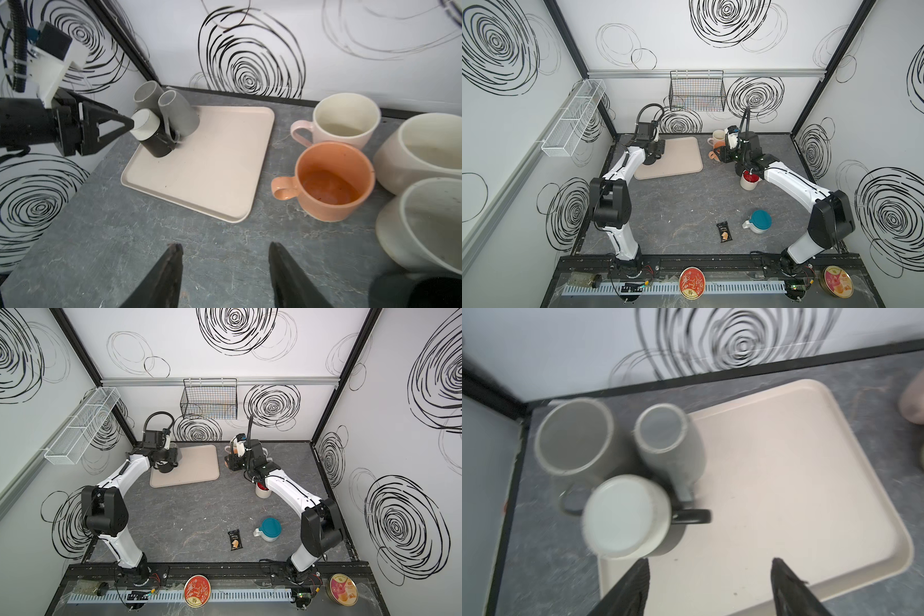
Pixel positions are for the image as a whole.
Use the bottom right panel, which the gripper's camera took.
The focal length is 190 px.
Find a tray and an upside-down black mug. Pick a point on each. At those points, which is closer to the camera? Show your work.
Tray: pixel (793, 476), depth ≈ 27.2 cm
Upside-down black mug: pixel (628, 515), depth ≈ 16.8 cm
Comparison: 16.8 < 27.2
Closer to the camera: upside-down black mug
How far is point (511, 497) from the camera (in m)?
0.335
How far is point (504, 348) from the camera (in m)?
0.284
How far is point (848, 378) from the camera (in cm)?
31.8
